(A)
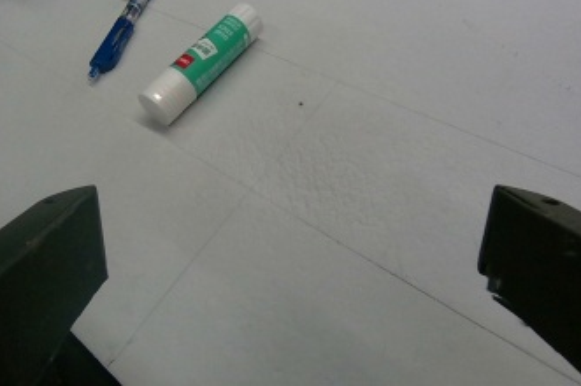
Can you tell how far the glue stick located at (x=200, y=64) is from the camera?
9.2 inches

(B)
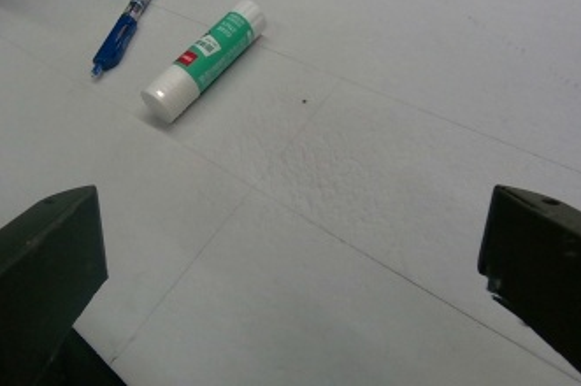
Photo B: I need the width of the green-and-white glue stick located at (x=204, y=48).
1.0 inches

